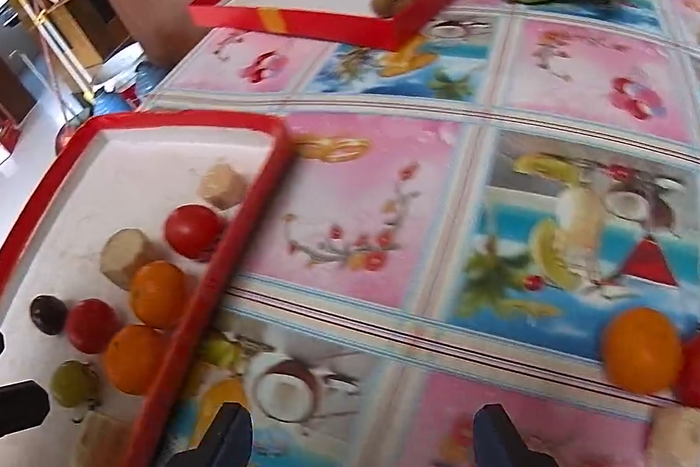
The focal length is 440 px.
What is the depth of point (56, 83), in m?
1.632
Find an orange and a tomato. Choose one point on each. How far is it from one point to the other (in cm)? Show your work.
Orange: pixel (642, 355), depth ≈ 13.9 cm
Tomato: pixel (195, 227), depth ≈ 22.0 cm
Offset across the image ≈ 20.2 cm
Depth offset = 22.0 - 13.9 = 8.1 cm
Straight-line distance = √(offset across the image² + depth offset²) = √(20.2² + 8.1²) = 21.8 cm
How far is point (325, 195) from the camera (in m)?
0.244
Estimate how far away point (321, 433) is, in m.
0.183
